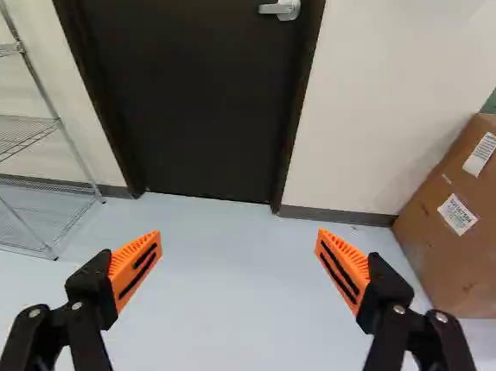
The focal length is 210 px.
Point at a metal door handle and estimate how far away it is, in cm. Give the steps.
Pixel: (287, 9)
Opposite edges: (259, 6), (300, 6)
Size in the image = 300 - 259 = 41 px
Physical size: about 14.0 cm
Distance from the camera = focal length * physical size / size in the image = 210 * 14.0 / 41 = 71.7 cm
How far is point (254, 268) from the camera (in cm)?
101.2
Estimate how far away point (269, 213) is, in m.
1.29
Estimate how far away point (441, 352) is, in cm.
8.3
